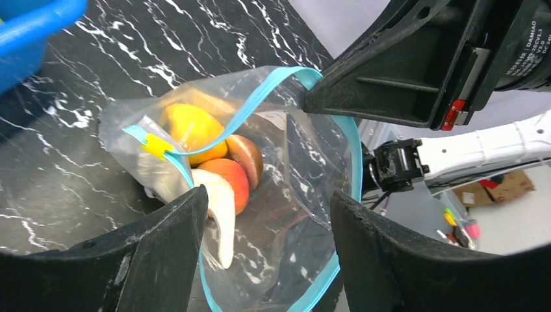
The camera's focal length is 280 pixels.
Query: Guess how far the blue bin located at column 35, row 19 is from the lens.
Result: 20.7 centimetres.
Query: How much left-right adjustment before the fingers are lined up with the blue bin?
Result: Left by 17.4 centimetres.
